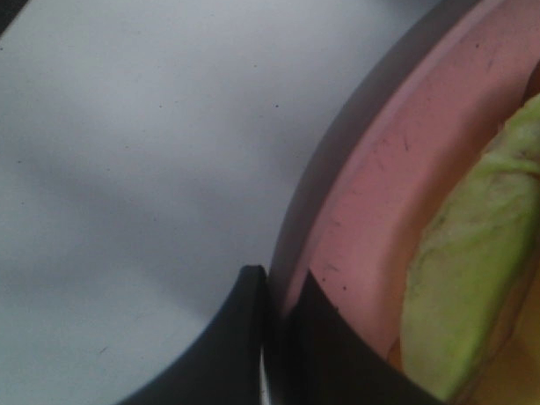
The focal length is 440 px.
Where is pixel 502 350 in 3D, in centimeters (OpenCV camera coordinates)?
(6.5, 4.1, 12.5)

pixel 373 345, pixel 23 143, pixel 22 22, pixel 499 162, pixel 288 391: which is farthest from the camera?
pixel 23 143

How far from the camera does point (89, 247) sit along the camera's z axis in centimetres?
24.4

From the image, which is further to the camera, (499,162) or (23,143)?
(23,143)

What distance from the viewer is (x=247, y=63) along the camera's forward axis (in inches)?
9.16

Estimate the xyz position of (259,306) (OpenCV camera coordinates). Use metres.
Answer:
(-0.002, 0.022, 0.095)

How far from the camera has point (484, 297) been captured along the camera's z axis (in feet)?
0.396

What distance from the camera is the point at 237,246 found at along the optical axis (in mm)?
280

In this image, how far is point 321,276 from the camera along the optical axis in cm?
12.2

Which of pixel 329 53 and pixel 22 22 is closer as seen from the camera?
pixel 22 22

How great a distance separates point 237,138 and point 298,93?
0.143 feet

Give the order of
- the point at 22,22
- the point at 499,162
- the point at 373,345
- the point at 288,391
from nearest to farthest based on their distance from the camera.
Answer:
the point at 288,391 → the point at 499,162 → the point at 373,345 → the point at 22,22

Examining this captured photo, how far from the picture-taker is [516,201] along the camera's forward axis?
118 millimetres

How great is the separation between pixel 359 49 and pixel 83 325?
0.227m

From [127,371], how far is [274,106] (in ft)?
0.629

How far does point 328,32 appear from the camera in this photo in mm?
242

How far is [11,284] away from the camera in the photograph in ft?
0.779

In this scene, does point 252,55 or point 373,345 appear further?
point 252,55

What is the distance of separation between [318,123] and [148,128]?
3.92 inches

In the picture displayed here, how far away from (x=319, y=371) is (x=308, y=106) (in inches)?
8.00

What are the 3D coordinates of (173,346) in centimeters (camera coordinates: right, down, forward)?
(-6.3, 9.4, 29.4)

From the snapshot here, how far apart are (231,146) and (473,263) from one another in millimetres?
157

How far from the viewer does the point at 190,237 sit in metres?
0.264
